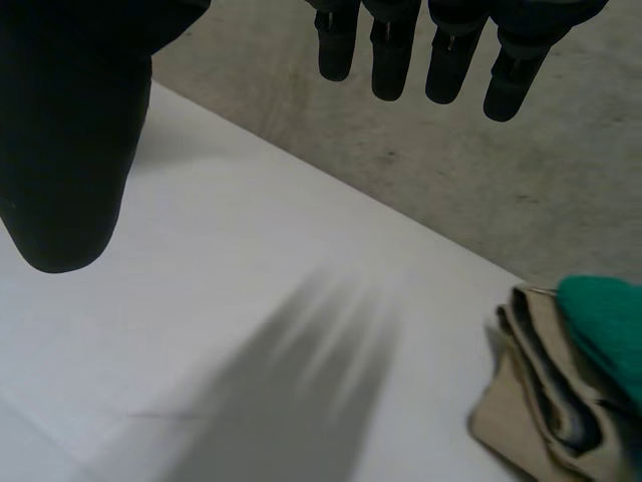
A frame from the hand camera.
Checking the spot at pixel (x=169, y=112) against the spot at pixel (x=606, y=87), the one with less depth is the spot at pixel (x=606, y=87).
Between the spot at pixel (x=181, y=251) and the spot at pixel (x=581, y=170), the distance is 0.543 m.
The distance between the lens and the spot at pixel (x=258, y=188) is 0.501 m.
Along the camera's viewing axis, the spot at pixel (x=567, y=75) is 0.524 m out.
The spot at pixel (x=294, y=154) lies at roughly 0.680 m from the camera.
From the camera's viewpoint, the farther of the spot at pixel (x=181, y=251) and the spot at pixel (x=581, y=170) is the spot at pixel (x=581, y=170).
